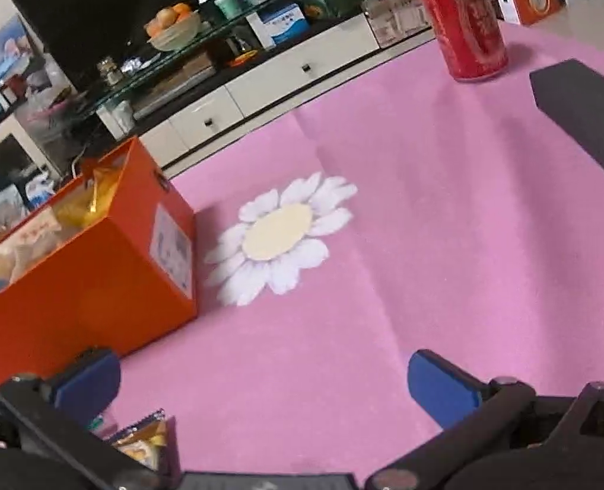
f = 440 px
The depth at pixel <350, 346> is 23 cm.
The camera sees pixel <227, 65> at a depth of 153 cm.
Pixel <63, 87> sits 163 cm from the camera.
